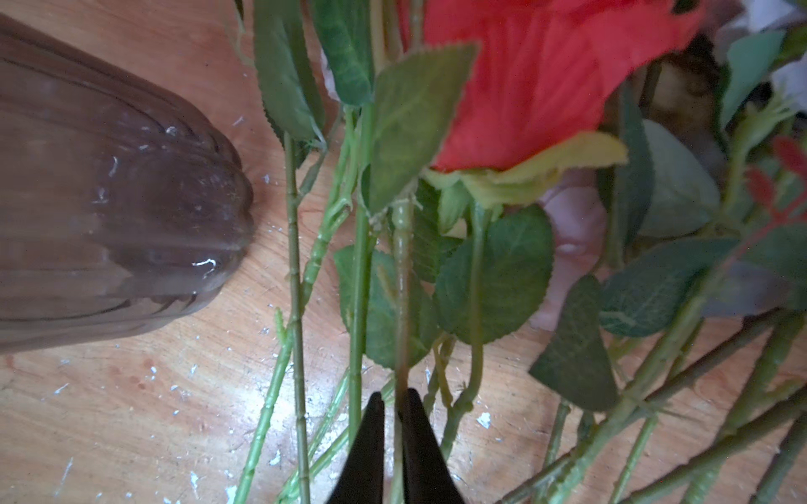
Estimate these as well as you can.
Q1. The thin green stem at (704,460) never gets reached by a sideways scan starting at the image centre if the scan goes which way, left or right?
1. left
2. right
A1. 1

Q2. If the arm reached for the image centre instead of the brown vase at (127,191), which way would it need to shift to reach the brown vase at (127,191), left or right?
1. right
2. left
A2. 2

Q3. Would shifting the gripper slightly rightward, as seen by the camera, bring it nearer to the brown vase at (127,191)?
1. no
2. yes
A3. 1

